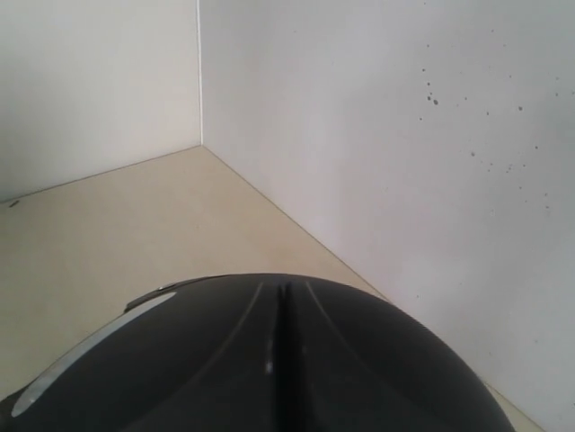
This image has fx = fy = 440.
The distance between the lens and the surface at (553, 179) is 402 millimetres.
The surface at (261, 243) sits 683 millimetres from the camera.
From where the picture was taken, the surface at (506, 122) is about 414 millimetres away.
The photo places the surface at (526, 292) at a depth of 455 millimetres.
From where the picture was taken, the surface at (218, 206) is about 746 millimetres away.
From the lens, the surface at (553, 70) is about 373 millimetres away.
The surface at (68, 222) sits 684 millimetres from the camera.
